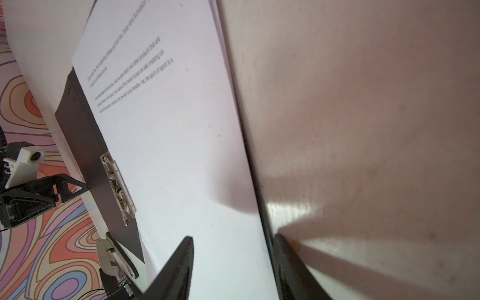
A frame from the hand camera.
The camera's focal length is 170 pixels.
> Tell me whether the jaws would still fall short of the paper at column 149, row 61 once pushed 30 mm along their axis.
Yes.
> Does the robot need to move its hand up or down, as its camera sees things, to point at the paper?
Up.
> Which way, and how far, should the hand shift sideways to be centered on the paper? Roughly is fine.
Left: 53 mm.
